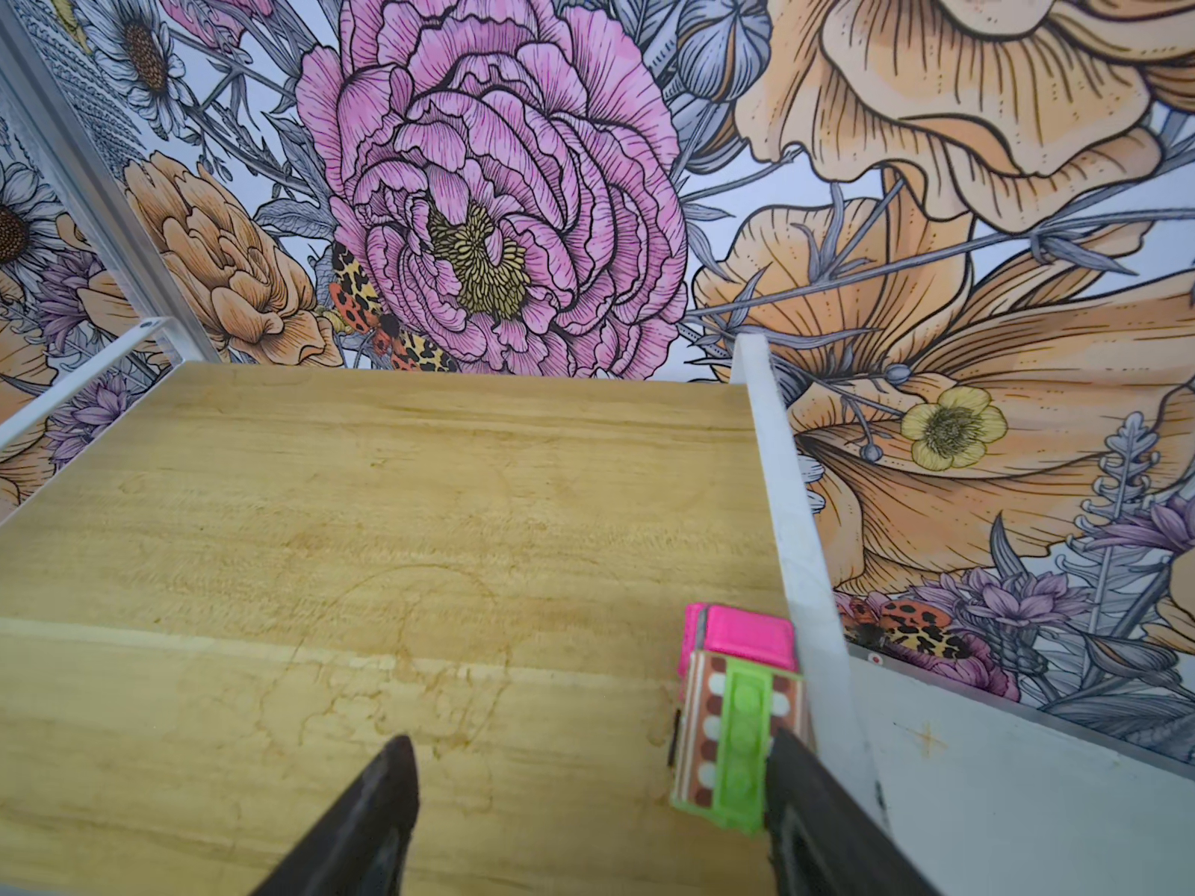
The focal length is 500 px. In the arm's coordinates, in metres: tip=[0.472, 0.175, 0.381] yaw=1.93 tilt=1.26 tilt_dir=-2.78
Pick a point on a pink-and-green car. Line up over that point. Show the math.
Pink-and-green car: pixel (737, 697)
Going straight down, the gripper lands at: (589, 818)
Error right in the picture ~ 0.031 m
Error up in the picture ~ 0.012 m
Picture right, in the arm's axes = (cos(yaw), sin(yaw)) = (cos(1.93), sin(1.93)) = (-0.352, 0.936)
Picture up, in the arm's axes = (-sin(yaw), cos(yaw)) = (-0.936, -0.352)
Move = error right * picture right + error up * picture up = 0.031 * (-0.352, 0.936) + 0.012 * (-0.936, -0.352) = (-0.022, 0.025) m
New position = tip + move = (0.472, 0.175) + (-0.022, 0.025) = (0.450, 0.200) m
Distance to move = sqrt((-0.022)**2 + 0.025**2) = 0.033 m
Lined up before the move (within 0.02 m)? 0.033 >= 0.02, so no
